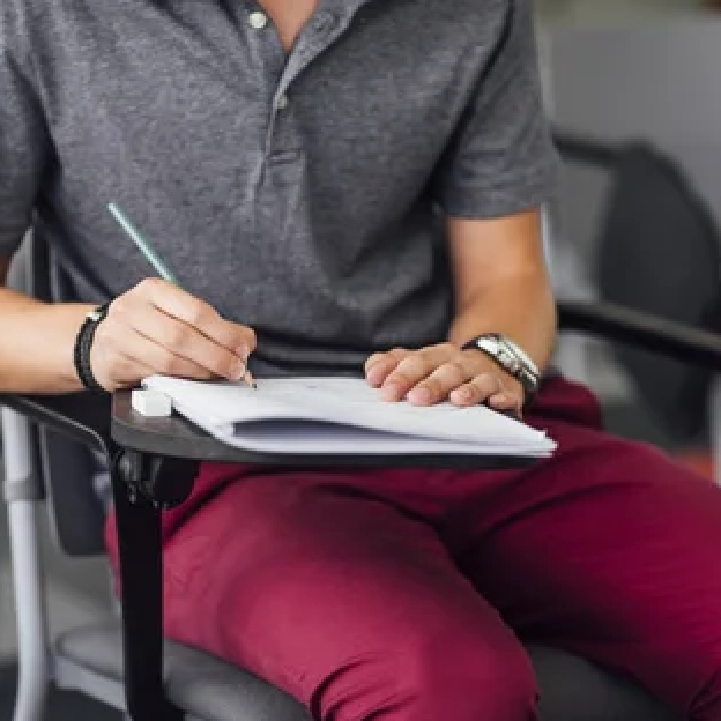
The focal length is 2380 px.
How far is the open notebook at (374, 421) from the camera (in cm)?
150.0
